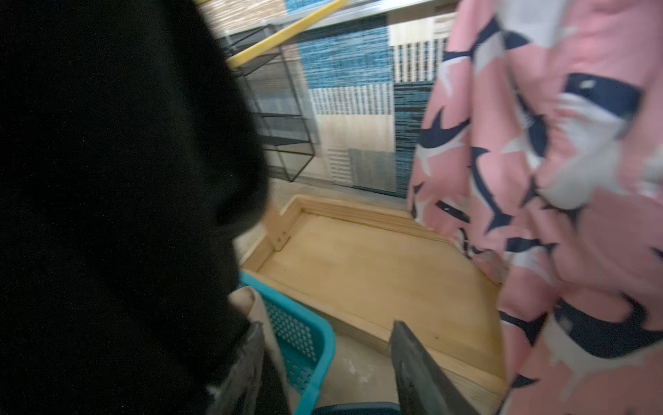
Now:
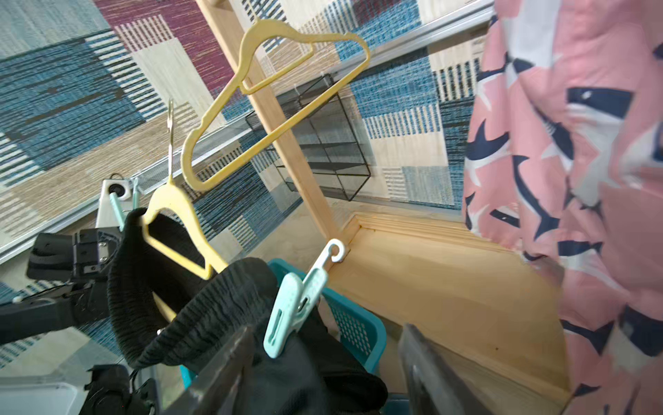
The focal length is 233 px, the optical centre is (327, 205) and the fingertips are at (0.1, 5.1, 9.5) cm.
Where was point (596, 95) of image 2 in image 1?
[598, 86]
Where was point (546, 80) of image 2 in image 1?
[542, 61]
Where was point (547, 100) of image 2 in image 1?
[538, 86]
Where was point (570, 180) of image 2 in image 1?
[536, 178]
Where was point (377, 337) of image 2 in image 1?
[325, 341]
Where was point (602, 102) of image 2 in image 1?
[603, 95]
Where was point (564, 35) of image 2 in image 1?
[584, 4]
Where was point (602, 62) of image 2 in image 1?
[613, 46]
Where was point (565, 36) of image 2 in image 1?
[585, 4]
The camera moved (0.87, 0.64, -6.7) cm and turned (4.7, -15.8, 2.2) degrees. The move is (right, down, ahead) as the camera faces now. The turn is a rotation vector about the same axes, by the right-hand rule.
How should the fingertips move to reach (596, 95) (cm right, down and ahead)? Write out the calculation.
Same point in image 1: (598, 86)
Lens distortion: small
Corrected for the turn = (598, 86) rotated by (-4.7, 15.8, -2.2) degrees = (793, 39)
Parallax in x = 793 - 596 = 197 px
Pixels from centre = 793 - 327 = 466 px
Depth = (focal length × move right - pixels from centre × move ahead) / parallax = (233 × 0.87 - 466 × (-6.7)) / 197 = (202.71 - (-3122.2)) / 197 = 3324.91 / 197 = 16.9 cm
Right of the camera ≈ 19.5 cm
Down from the camera ≈ -7.5 cm
From the fingertips = (right, down, depth) - fingertips = (19.5, -7.5, 16.9) - (0.1, 5.1, 9.5) = (19.4, -12.6, 7.4) cm
Would closing now pinch that exact spot? no
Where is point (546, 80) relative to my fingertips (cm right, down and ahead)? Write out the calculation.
Same point in image 1: (542, 61)
Lens distortion: small
Corrected for the turn = (542, 61) rotated by (-4.7, 15.8, -2.2) degrees = (677, 26)
Parallax in x = 677 - 546 = 131 px
Pixels from centre = 677 - 327 = 350 px
Depth = (focal length × move right - pixels from centre × move ahead) / parallax = (233 × 0.87 - 350 × (-6.7)) / 131 = (202.71 - (-2345)) / 131 = 2547.71 / 131 = 19.4 cm
Right of the camera ≈ 18.2 cm
Down from the camera ≈ -9.7 cm
From the fingertips = (right, down, depth) - fingertips = (18.2, -9.7, 19.4) - (0.1, 5.1, 9.5) = (18.1, -14.8, 9.9) cm
Would closing now pinch that exact spot? no
